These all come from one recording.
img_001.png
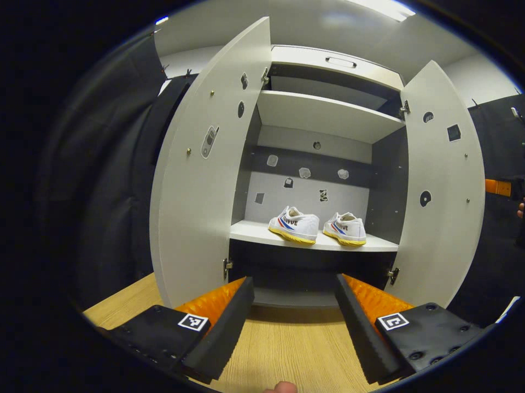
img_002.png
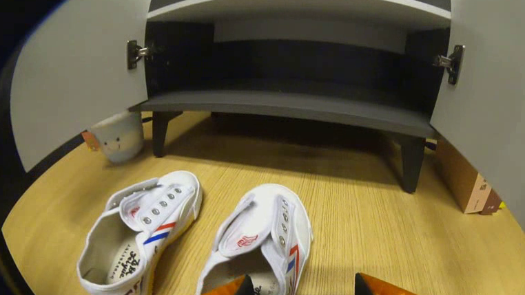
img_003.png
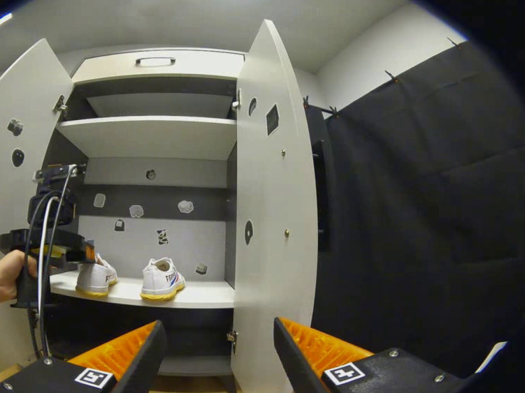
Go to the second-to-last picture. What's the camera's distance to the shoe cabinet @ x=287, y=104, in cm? 29.5
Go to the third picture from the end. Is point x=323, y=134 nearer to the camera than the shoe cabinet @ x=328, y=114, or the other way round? shoe cabinet @ x=328, y=114
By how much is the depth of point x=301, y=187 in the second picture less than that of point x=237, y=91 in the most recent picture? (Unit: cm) 20.0
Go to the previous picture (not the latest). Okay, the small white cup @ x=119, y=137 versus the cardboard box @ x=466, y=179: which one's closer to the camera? cardboard box
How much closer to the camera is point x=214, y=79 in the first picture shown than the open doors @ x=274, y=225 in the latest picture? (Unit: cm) 8.5
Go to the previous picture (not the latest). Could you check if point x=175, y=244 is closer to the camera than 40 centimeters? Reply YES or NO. YES
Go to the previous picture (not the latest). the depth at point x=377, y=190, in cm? 29.9
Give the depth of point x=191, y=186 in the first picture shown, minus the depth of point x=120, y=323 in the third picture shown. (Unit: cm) -28.7
